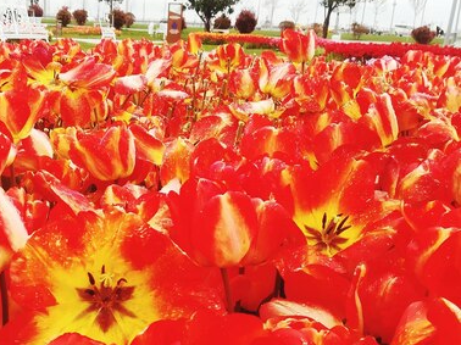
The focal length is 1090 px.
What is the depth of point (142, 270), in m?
0.721
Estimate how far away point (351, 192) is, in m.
0.749
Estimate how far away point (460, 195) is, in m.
0.754
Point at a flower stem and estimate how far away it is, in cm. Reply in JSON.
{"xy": [4, 298], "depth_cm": 72.5}
